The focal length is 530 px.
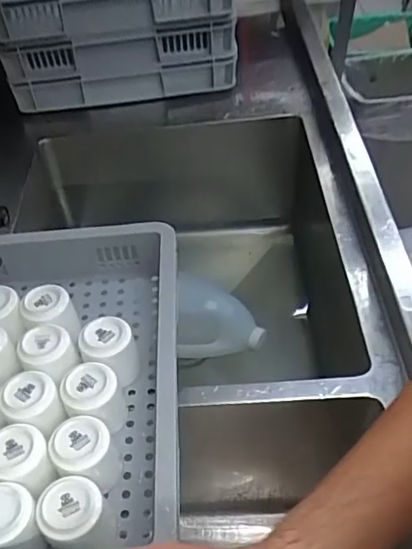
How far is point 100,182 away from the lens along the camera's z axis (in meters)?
1.159

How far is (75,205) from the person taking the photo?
118.6cm

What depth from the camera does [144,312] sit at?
0.721 meters

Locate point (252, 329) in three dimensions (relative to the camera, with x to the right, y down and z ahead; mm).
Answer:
(75, 91, 876)

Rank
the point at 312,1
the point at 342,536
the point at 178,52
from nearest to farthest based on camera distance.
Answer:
1. the point at 342,536
2. the point at 178,52
3. the point at 312,1

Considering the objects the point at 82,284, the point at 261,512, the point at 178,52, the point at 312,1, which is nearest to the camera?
the point at 82,284

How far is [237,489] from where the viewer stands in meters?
0.857

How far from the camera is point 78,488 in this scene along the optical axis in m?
0.474

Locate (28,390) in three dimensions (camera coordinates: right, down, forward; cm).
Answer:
(-19.2, 12.5, 55.6)

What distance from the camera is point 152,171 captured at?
1.147m

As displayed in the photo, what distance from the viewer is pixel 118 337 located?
603 millimetres

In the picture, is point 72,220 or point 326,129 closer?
point 326,129

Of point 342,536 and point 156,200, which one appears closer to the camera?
point 342,536

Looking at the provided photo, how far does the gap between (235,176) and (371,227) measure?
0.397m

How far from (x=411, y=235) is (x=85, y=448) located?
1854 millimetres

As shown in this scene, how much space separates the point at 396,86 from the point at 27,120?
4.364ft

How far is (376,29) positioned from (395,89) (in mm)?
222

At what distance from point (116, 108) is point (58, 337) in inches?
25.94

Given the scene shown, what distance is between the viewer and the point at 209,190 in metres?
1.189

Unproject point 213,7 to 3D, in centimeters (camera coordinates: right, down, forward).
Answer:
(1.1, -46.8, 103.0)

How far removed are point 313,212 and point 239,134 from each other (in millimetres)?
218

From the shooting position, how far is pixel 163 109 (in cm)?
115.6
